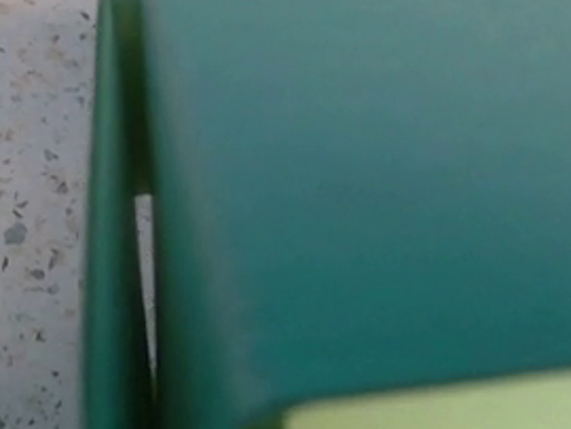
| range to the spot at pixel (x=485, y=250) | 74 mm |
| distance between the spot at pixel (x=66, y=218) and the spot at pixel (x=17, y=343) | 29 mm |
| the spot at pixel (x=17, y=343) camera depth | 148 mm |
